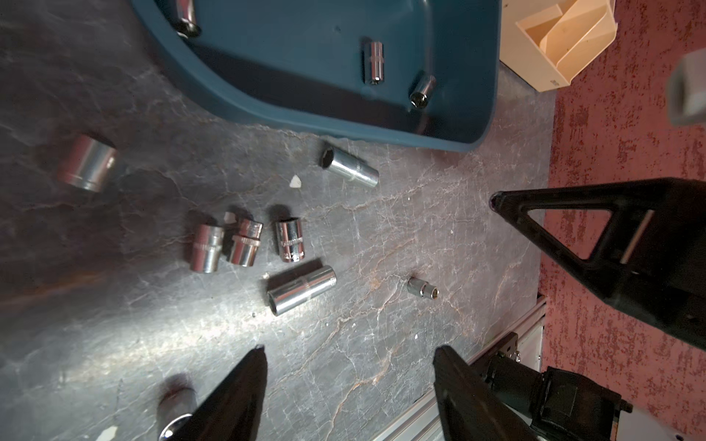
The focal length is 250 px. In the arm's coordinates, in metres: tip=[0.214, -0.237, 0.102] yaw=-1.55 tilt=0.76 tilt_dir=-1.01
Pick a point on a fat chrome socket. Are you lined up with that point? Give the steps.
Fat chrome socket: at (290, 237)
Going straight down, the gripper lands at: (266, 291)
Offset right in the image ≈ 0.014 m
Offset up in the image ≈ 0.032 m
Image right, in the arm's axes = (cos(yaw), sin(yaw)) = (cos(-1.55), sin(-1.55)) = (0.021, -1.000)
Image up, in the arm's axes = (-sin(yaw), cos(yaw)) = (1.000, 0.021)
Move = offset right * image right + offset up * image up = 0.014 * (0.021, -1.000) + 0.032 * (1.000, 0.021) = (0.032, -0.013) m
Target = tip + move = (0.214, -0.237) + (0.032, -0.013) = (0.246, -0.250) m
Distance to move = sqrt(0.032^2 + (-0.013)^2) = 0.035 m
Lined up (within 0.02 m)? 0.035 >= 0.02, so no
